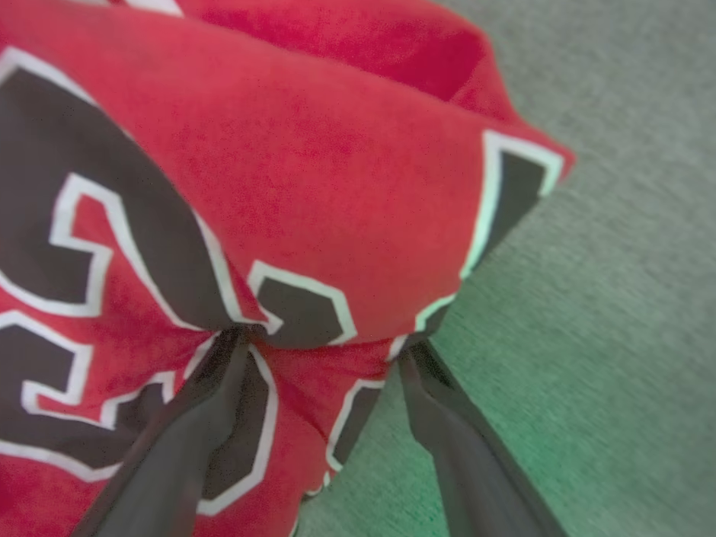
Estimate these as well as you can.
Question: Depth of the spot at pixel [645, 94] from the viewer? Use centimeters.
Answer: approximately 8.9 cm

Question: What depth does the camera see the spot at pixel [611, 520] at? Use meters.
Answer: approximately 0.093 m

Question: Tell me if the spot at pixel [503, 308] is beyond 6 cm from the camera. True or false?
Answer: true

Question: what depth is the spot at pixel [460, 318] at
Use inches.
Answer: approximately 3.6 in

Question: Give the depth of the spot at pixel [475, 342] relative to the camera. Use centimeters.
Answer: approximately 9.1 cm

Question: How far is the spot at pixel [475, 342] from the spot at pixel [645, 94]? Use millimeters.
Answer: approximately 68 mm

